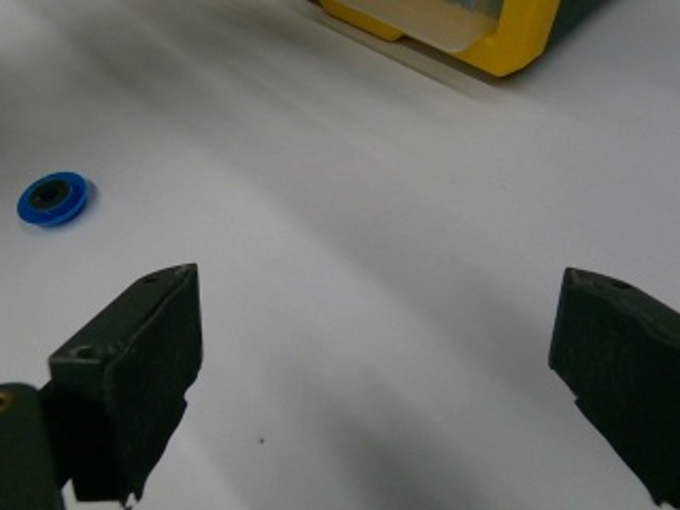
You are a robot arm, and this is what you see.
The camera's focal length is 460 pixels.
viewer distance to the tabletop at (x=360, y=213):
18.8 cm
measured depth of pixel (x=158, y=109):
23.4 cm
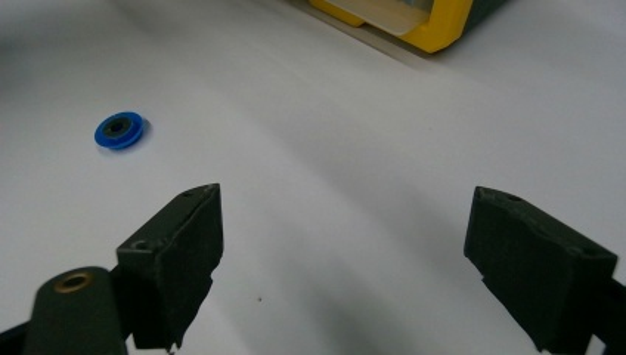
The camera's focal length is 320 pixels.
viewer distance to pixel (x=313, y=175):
17.8 cm
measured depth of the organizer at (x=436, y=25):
20.3 cm
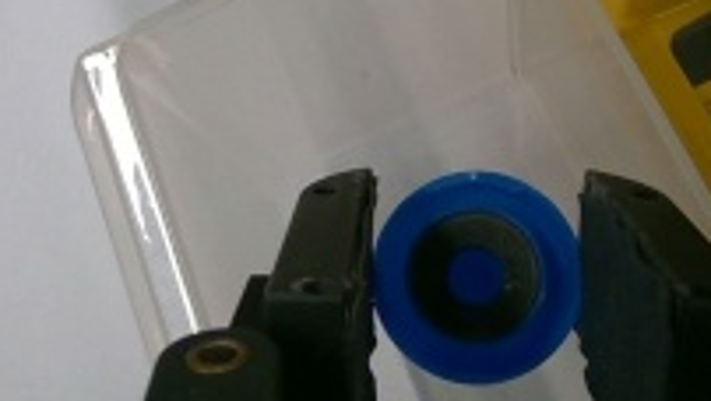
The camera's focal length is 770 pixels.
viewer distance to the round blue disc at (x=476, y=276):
8.7 cm
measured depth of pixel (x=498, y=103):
21.1 cm
